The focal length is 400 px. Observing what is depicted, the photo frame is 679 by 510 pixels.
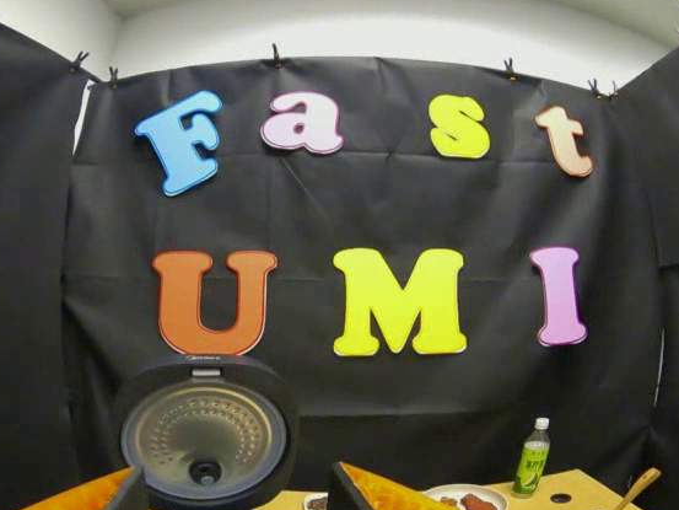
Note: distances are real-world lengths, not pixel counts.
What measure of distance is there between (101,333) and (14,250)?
0.338m

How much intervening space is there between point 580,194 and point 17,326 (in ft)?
5.101

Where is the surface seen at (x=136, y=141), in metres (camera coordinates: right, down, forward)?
(-0.561, -0.390, 0.977)

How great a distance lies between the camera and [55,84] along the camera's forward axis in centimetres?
85.3

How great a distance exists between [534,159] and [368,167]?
0.505 m

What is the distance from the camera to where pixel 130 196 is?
0.936 metres

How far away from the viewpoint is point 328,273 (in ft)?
3.077

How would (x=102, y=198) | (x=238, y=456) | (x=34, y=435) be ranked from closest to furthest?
(x=238, y=456)
(x=34, y=435)
(x=102, y=198)

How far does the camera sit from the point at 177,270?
0.893 m

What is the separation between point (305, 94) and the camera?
105.1 cm

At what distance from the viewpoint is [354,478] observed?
0.130m

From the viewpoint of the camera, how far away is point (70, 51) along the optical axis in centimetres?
118.1

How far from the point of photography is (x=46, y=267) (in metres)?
0.799

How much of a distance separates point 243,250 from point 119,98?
2.363 feet

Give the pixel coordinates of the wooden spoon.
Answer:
(630,494)

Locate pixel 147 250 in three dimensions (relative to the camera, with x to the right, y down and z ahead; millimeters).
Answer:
(-480, -22, 902)

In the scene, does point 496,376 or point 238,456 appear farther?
point 496,376
